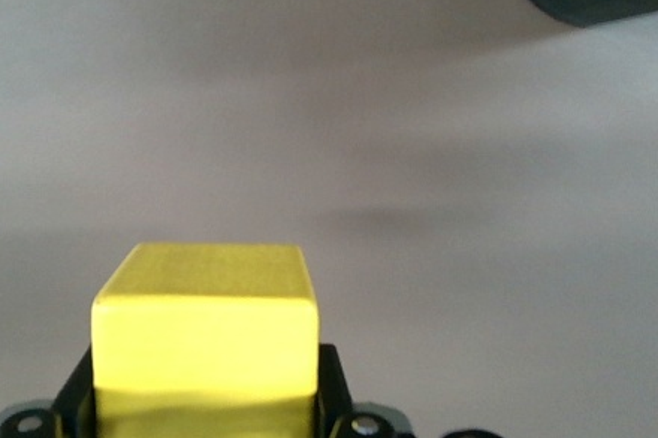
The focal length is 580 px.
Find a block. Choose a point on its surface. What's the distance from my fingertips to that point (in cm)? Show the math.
Where the fingertips would meet: at (216, 375), depth ≈ 16.4 cm
Block: at (202, 328), depth ≈ 12.5 cm
Ahead = object depth - fingertip depth = 12.5 - 16.4 = -3.9 cm
Right of the fingertips ≈ -0.1 cm
Down from the fingertips ≈ -2.4 cm
Total distance = √(ahead² + right² + down²) = √((-3.9)² + (-0.1)² + (-2.4)²) = 4.6 cm
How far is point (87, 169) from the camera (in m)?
0.342
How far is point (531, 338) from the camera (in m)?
0.352
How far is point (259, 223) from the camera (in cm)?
34.5
